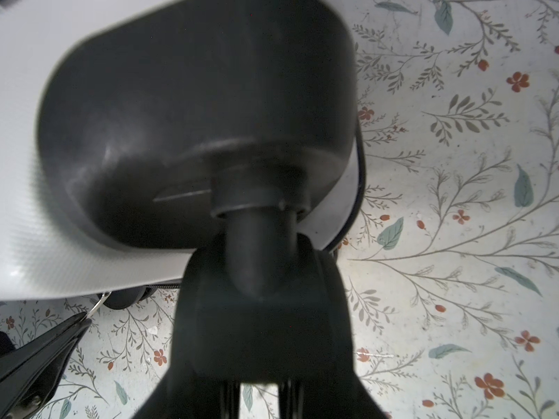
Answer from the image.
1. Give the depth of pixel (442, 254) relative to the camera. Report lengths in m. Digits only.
0.229
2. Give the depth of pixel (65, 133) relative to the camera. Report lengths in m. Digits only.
0.050
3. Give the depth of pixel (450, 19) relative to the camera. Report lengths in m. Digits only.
0.244
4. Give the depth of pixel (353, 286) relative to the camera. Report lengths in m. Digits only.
0.242
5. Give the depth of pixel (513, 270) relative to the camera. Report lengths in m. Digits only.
0.218
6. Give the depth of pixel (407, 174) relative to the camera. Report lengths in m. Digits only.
0.241
